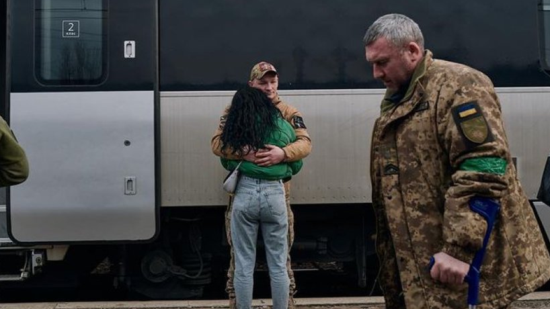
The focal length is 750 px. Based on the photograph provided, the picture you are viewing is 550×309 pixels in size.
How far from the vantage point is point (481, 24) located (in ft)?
19.0

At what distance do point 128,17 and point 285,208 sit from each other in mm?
1991

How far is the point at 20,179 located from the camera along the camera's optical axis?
348 cm

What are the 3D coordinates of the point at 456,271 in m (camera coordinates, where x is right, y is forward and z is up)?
(0.58, 2.39, -0.38)

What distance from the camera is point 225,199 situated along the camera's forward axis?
565 cm

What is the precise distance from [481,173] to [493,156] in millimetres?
79

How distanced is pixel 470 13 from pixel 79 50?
117 inches

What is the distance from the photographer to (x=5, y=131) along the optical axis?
11.1ft

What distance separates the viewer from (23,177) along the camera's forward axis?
3.48m

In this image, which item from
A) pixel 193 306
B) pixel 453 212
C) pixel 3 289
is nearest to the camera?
pixel 453 212

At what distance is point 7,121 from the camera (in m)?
5.68

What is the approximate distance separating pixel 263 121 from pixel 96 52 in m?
1.73

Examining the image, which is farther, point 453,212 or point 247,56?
point 247,56

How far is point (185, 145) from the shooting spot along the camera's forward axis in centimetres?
561

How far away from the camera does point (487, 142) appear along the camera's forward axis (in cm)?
245

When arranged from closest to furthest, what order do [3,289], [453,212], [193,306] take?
1. [453,212]
2. [193,306]
3. [3,289]

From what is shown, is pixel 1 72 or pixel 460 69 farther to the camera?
pixel 1 72

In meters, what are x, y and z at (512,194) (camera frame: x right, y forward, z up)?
(0.81, 2.57, -0.14)

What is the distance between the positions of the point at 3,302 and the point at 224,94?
2602mm

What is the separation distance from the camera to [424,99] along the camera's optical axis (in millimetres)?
2586

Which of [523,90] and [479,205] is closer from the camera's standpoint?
[479,205]

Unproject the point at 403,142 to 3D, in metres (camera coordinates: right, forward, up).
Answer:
(0.45, 2.61, 0.04)

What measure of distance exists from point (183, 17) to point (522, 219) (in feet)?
12.1
